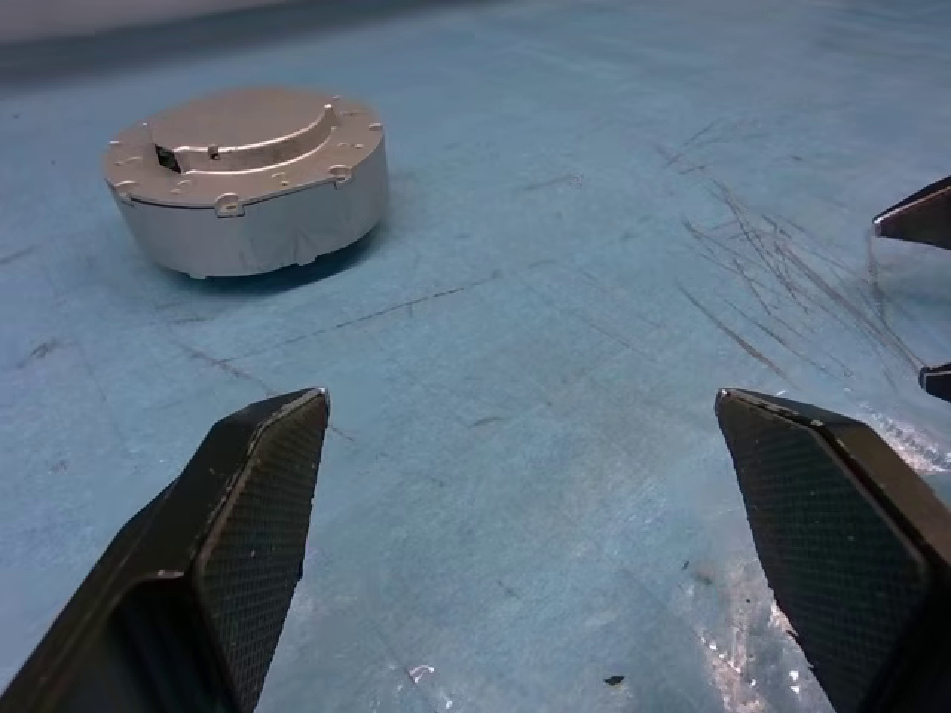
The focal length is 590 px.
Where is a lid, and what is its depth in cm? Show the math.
Location: (238, 131)
Edge pixels: (119, 206), (384, 153)
Size in the image = sqrt((384 - 119)^2 + (206 - 153)^2) = 270 px
True size ≈ 8.9 cm
Depth = focal length * true size / size in the image = 590 * 8.9 / 270 = 19.4 cm
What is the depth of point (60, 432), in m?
0.158
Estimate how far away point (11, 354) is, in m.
0.184
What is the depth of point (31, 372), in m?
0.177
